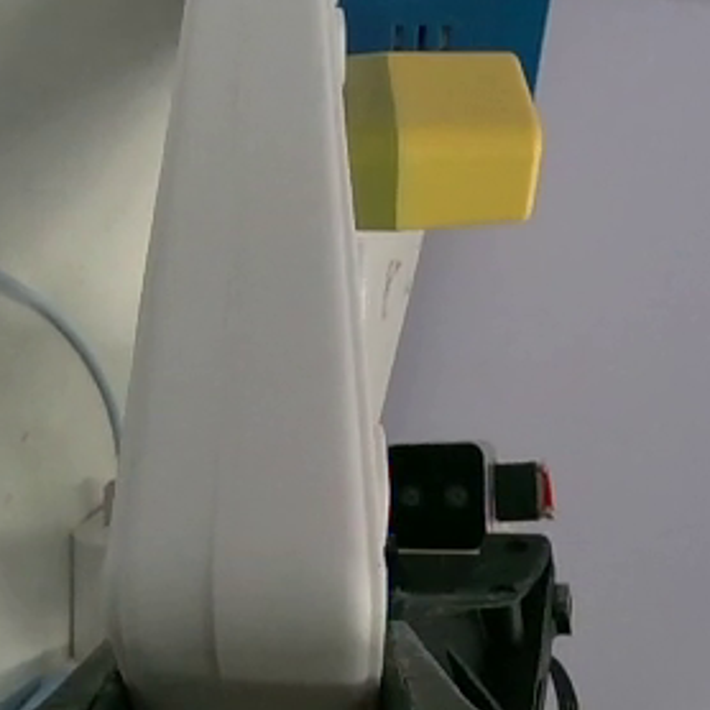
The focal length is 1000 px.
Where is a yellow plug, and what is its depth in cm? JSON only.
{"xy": [445, 141], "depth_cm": 22.2}
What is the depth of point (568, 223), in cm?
85.0
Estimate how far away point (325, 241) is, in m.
0.13
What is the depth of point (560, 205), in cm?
85.2
